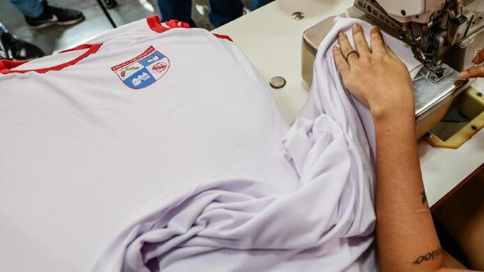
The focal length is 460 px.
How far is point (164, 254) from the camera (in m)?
0.665
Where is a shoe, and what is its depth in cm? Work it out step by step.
Position in the image: (54, 17)
Endpoints: (25, 20), (82, 14)
Apparent size = √((82 - 25)² + (20 - 14)²) = 57 px
Real size ≈ 26.4 cm
Depth = focal length · real size / apparent size = 460 · 26.4 / 57 = 213.1 cm
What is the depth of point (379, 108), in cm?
77.0
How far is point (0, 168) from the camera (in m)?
0.720
